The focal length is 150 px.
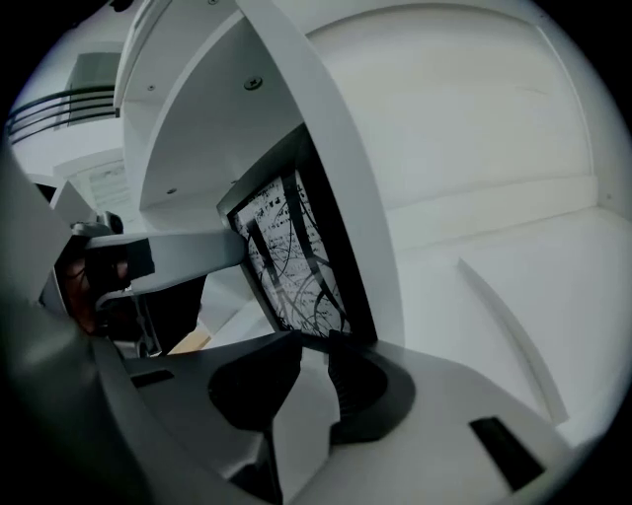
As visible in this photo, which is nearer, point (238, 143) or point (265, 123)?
point (265, 123)

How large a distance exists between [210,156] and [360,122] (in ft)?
1.02

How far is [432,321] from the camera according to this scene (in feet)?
0.39

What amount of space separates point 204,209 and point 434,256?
41.1cm

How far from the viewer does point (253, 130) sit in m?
0.27

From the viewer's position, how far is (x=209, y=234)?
100 mm

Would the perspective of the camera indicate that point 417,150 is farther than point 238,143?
No

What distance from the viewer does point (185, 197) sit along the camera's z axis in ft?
0.66

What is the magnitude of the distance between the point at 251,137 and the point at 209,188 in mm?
158

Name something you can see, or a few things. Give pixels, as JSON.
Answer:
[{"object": "white upright shelf wall", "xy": [329, 166]}]

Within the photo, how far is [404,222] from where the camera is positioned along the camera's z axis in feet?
0.79

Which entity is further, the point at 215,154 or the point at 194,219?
the point at 215,154

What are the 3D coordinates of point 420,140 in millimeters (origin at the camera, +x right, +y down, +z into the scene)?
(176, -193, 183)

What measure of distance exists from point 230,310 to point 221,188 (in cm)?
24.6

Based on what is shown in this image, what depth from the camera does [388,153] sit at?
213 mm

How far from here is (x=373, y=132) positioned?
206 millimetres

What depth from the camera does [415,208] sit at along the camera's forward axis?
22.6 centimetres

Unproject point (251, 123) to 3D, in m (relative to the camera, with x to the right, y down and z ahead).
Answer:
(-0.148, -0.304, 0.262)
